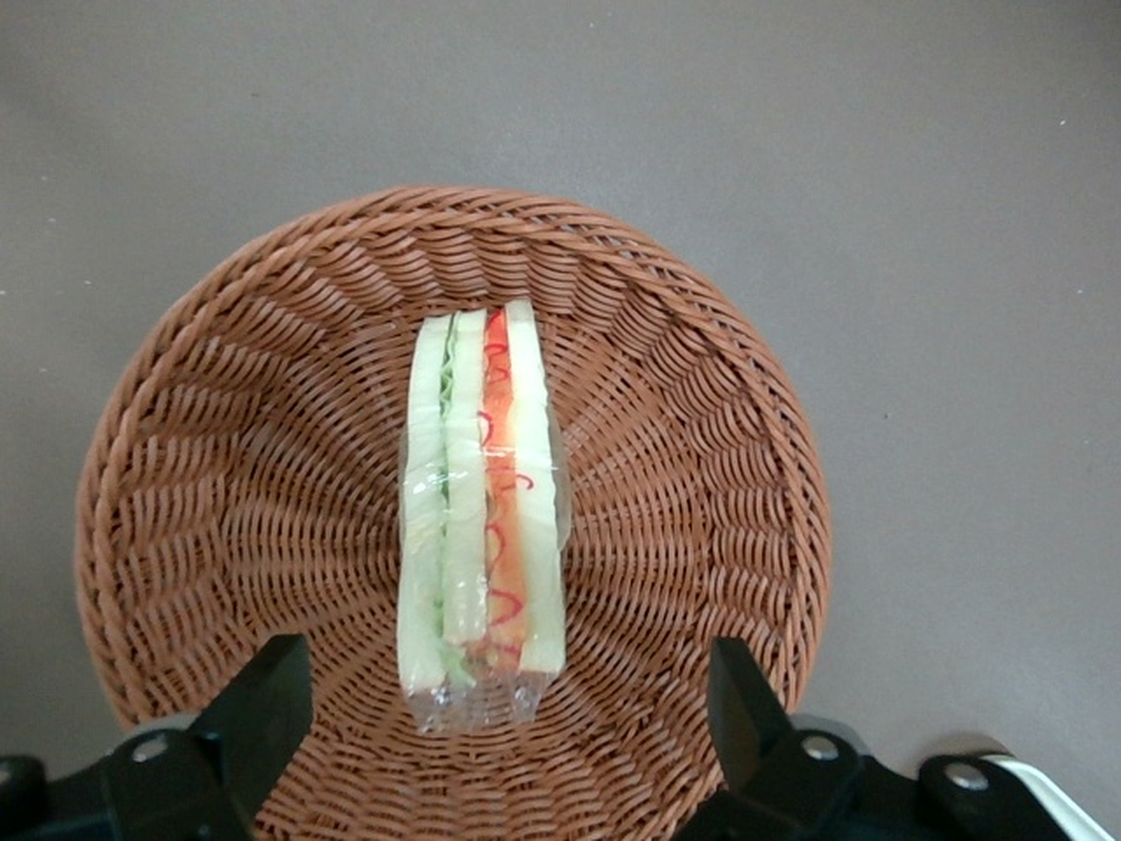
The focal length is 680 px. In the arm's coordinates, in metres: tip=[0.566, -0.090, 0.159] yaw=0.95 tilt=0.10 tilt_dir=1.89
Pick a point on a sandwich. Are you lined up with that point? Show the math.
Sandwich: pixel (482, 508)
Going straight down, the gripper lands at: (515, 601)
Gap right in the picture ≈ -0.010 m
Gap up in the picture ≈ 0.025 m
Picture right, in the arm's axes = (cos(yaw), sin(yaw)) = (cos(0.95), sin(0.95)) = (0.582, 0.813)
Picture up, in the arm's axes = (-sin(yaw), cos(yaw)) = (-0.813, 0.582)
Move = gap right * picture right + gap up * picture up = -0.010 * (0.582, 0.813) + 0.025 * (-0.813, 0.582) = (-0.026, 0.006) m
Target = tip + move = (0.566, -0.090) + (-0.026, 0.006) = (0.540, -0.084) m
Length of the move = sqrt((-0.026)^2 + 0.006^2) = 0.027 m
Lined up (within 0.02 m)? 0.027 >= 0.02, so no
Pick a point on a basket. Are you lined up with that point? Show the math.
Basket: pixel (211, 456)
Going straight down, the gripper lands at: (515, 601)
Gap right in the picture ≈ -0.129 m
Gap up in the picture ≈ 0.033 m
Picture right, in the arm's axes = (cos(yaw), sin(yaw)) = (cos(0.95), sin(0.95)) = (0.582, 0.813)
Picture up, in the arm's axes = (-sin(yaw), cos(yaw)) = (-0.813, 0.582)
Move = gap right * picture right + gap up * picture up = -0.129 * (0.582, 0.813) + 0.033 * (-0.813, 0.582) = (-0.102, -0.086) m
Target = tip + move = (0.566, -0.090) + (-0.102, -0.086) = (0.464, -0.176) m
Length of the move = sqrt((-0.102)^2 + (-0.086)^2) = 0.133 m
Lined up (within 0.02 m)? 0.133 >= 0.02, so no
